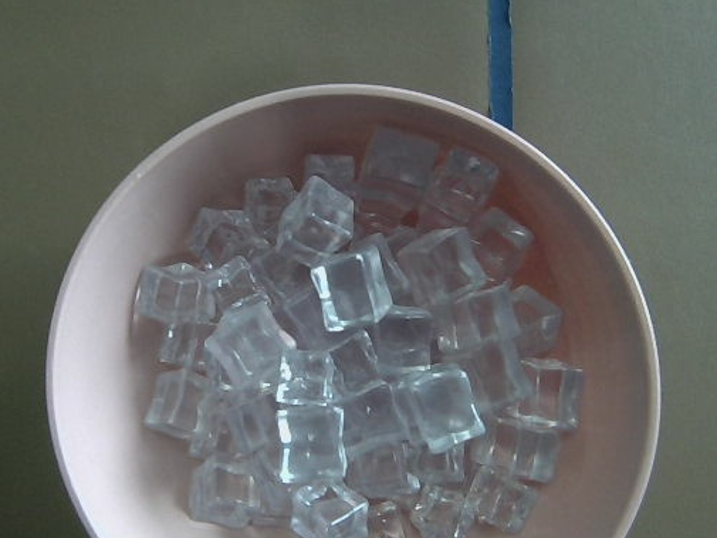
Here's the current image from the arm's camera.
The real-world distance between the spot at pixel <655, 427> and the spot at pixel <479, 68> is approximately 6.8 inches.
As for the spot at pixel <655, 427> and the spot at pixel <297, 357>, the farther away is the spot at pixel <297, 357>.
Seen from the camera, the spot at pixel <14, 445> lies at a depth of 12.8 inches.
